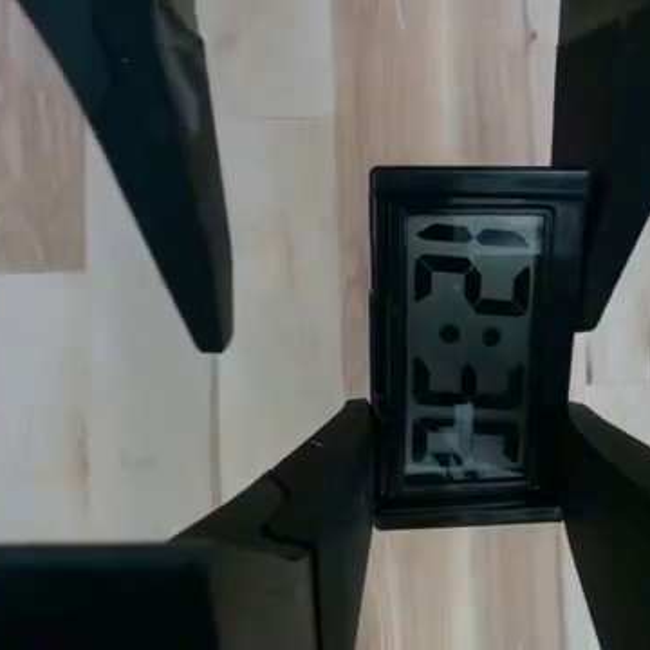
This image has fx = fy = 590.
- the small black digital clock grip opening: 33 mm
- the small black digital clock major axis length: 58 mm
